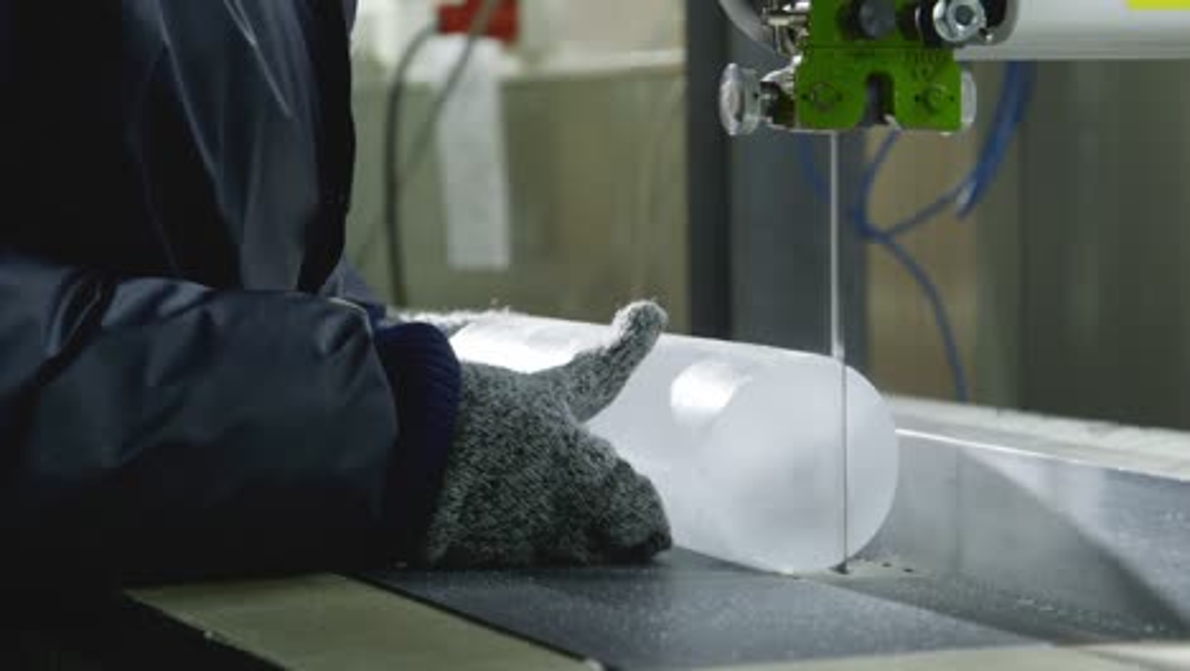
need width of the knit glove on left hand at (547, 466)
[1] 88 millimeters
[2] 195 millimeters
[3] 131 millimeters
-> 3
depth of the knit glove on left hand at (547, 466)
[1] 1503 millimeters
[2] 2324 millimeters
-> 1
